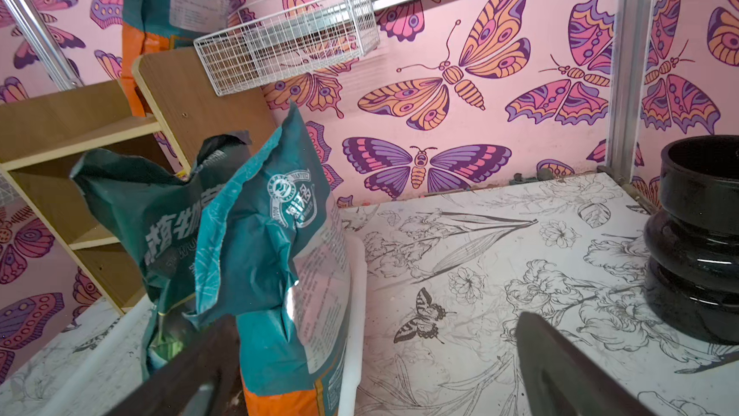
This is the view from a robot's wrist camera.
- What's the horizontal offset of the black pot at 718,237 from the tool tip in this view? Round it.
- right 12 in
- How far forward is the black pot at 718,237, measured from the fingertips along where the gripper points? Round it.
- about 6 in
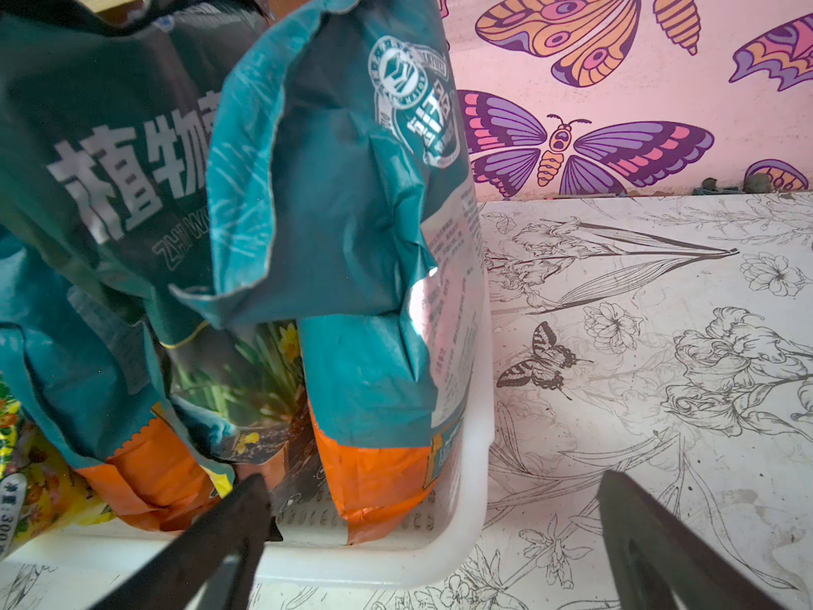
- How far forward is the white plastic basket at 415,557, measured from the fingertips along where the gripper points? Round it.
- about 1 in
